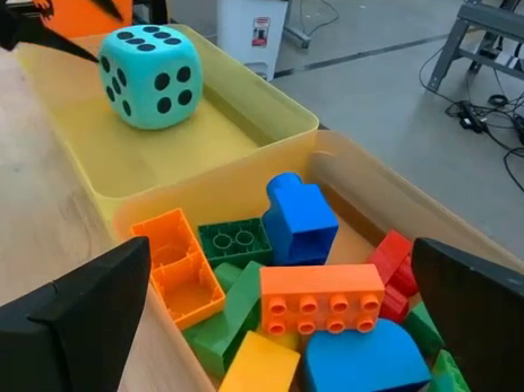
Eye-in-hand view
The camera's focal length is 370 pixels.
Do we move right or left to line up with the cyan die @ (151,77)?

Left.

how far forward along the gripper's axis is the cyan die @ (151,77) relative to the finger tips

25.7 cm.

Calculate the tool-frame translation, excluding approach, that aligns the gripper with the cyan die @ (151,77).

10.3 cm to the left, 3.5 cm up.

